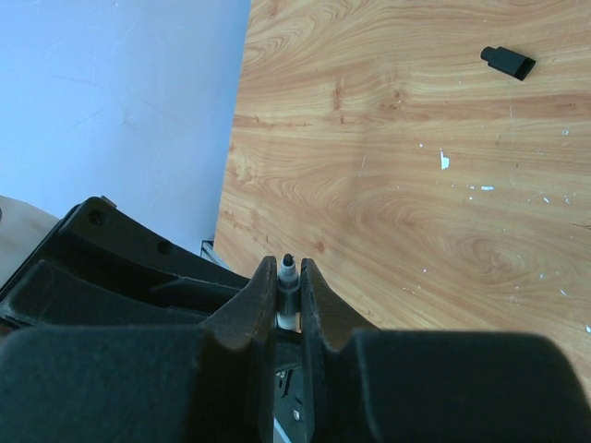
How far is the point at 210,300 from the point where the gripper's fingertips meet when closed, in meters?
0.037

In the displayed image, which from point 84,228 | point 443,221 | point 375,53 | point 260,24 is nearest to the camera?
point 84,228

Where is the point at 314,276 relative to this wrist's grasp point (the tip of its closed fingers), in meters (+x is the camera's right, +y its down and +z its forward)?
(0.014, 0.000, -0.029)

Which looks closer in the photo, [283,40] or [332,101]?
[332,101]

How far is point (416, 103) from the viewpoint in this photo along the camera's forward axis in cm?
30.3

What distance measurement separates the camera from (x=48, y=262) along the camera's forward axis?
0.478 ft

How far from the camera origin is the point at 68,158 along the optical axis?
0.612m

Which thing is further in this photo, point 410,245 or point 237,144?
point 237,144

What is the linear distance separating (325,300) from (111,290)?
110mm

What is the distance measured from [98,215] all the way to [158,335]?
148 millimetres

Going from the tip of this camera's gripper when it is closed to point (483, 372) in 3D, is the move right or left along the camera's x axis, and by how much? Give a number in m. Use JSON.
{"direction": "right", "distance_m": 0.023}

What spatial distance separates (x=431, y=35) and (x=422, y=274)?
0.197 meters

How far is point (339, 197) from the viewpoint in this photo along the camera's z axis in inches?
15.08

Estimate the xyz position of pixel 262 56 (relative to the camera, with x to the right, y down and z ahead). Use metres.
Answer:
(-0.049, -0.264, 0.581)

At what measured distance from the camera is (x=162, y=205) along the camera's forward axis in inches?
27.76

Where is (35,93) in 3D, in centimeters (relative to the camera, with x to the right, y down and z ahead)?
(-41.2, -20.1, 56.8)

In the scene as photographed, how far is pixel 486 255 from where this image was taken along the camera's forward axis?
9.51 inches

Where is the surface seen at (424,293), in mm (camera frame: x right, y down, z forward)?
(104, 58, 282)

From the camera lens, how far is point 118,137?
640 millimetres

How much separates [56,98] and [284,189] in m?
0.420

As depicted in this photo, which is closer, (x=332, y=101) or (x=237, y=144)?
(x=332, y=101)

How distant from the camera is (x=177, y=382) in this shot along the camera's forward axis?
31mm

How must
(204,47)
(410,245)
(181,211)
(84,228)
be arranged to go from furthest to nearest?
(181,211) → (204,47) → (410,245) → (84,228)

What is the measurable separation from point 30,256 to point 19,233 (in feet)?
0.048

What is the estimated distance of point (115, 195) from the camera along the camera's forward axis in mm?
662

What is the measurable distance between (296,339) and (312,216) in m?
0.284

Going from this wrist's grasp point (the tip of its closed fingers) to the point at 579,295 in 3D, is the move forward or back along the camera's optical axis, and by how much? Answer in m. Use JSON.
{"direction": "forward", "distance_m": 0.046}
